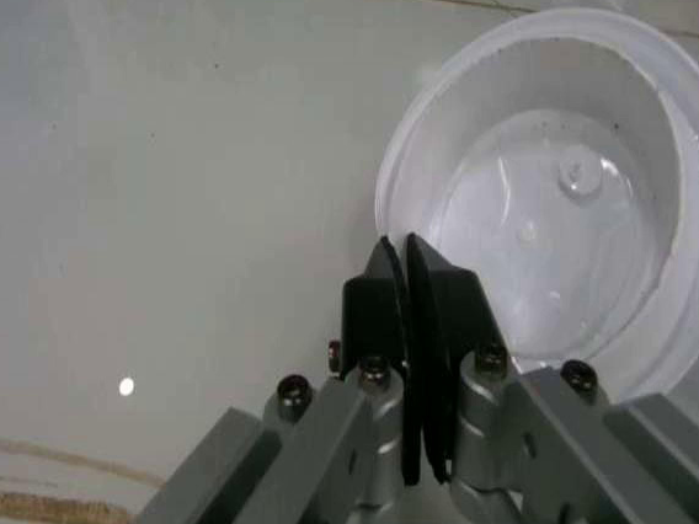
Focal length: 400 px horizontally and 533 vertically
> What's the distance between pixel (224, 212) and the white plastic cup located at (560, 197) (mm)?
Looks like 131 millimeters.
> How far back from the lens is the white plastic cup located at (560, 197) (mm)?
Roughly 155 millimeters from the viewpoint.
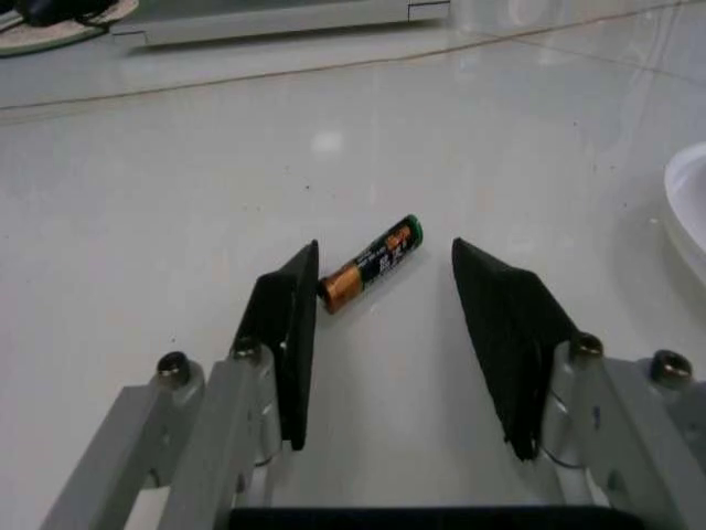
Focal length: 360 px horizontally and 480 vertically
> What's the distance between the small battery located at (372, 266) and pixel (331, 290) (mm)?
Looks like 18 millimeters.
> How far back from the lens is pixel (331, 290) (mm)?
Roughly 134 millimeters from the viewpoint.
